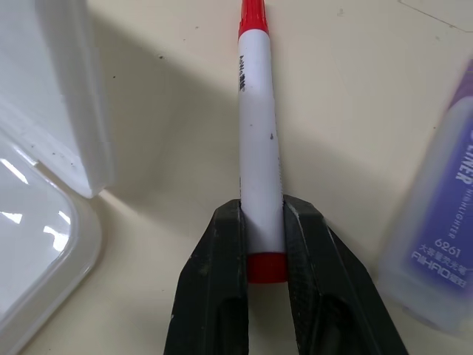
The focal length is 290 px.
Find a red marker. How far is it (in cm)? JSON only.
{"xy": [259, 148], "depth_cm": 9.6}
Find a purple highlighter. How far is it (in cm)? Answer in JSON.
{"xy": [443, 229], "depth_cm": 8.8}
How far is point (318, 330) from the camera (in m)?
0.062
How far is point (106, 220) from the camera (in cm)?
10.5
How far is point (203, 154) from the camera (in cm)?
11.4
